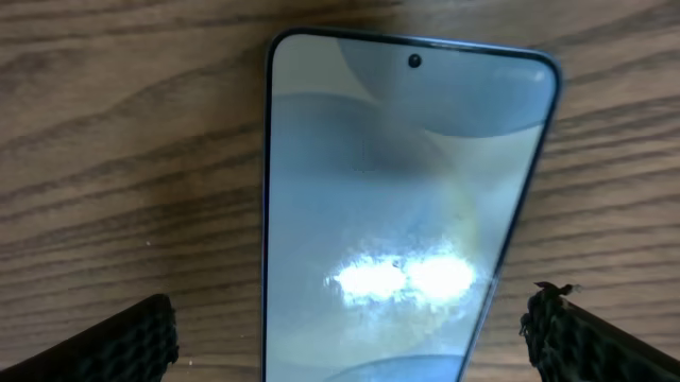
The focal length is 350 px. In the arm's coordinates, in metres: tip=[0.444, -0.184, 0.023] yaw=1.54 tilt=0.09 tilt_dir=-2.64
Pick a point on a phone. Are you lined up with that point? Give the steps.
Phone: at (407, 121)
Where the gripper would land: (340, 274)
Error right in the image ≈ 0.016 m
Error up in the image ≈ 0.050 m
Image right, in the arm's axes = (cos(yaw), sin(yaw)) = (cos(1.54), sin(1.54)) = (0.031, 1.000)
Image up, in the arm's axes = (-sin(yaw), cos(yaw)) = (-1.000, 0.031)
Move = error right × image right + error up × image up = 0.016 × (0.031, 1.000) + 0.050 × (-1.000, 0.031) = (-0.050, 0.018) m
Goal = tip + move = (0.444, -0.184) + (-0.050, 0.018) = (0.394, -0.166) m
Length of the move = √((-0.050)² + 0.018²) = 0.053 m
Lined up (within 0.02 m)? 0.053 ≥ 0.02, so no
